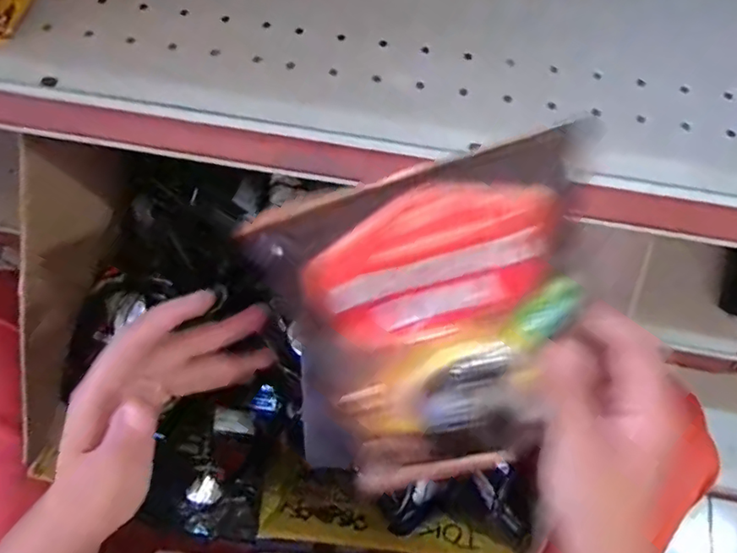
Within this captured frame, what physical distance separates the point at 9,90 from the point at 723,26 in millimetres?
426

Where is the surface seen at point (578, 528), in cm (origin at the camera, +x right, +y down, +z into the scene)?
(11.4, 13.7, 30.3)

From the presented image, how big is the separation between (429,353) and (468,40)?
19.1cm

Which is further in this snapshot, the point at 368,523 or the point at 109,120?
the point at 368,523

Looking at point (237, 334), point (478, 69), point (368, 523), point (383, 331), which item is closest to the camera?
point (383, 331)

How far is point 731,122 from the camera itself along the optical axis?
0.317 meters

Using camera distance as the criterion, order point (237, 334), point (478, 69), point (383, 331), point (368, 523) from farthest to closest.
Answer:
point (368, 523), point (478, 69), point (237, 334), point (383, 331)

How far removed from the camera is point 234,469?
435 mm

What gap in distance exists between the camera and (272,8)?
1.084 ft

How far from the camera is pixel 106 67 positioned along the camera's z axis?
31.1 cm

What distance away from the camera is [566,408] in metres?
0.278

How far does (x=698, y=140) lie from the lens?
1.022ft

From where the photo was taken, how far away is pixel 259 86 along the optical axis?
0.314 metres

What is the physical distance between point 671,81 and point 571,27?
6.6 cm

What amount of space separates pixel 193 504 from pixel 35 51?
31.8 cm

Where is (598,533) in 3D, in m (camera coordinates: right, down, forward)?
(0.124, 0.138, 0.301)

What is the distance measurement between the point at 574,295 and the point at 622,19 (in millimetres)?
196

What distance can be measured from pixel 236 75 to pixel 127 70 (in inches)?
2.40

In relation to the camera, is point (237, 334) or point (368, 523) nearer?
point (237, 334)

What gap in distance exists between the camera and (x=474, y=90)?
1.043 feet

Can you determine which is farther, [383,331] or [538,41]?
[538,41]

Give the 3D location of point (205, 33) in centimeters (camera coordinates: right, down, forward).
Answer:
(-9.6, -14.3, 32.5)

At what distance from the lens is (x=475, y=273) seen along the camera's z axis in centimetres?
24.0
